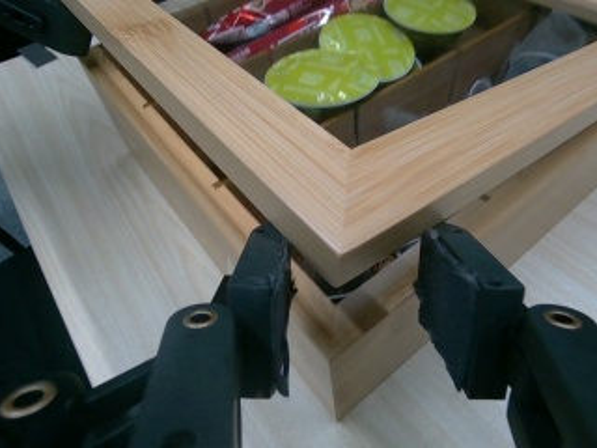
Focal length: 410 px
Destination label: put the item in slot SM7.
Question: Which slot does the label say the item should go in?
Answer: The item should go in slot SM7.

Question: Between the spot at pixel <359, 350> and the lid at <357, 252>, what's the distance in centimetres? Return JSON.
Answer: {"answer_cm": 3.7}

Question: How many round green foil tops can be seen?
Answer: Three

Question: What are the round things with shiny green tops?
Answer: They look like small pods or cups sealed with green foil lids.

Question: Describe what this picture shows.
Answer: A black gripper is at the corner of a wooden box with a raised framed lid, and colourful packaged items can be seen inside the box on a pale wooden table.

